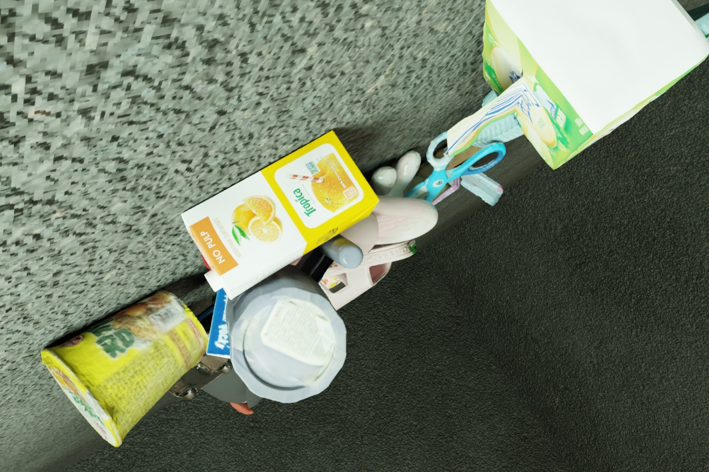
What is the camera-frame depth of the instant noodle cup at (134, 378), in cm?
51.4
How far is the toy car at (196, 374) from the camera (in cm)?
68.9
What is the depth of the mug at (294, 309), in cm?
45.3
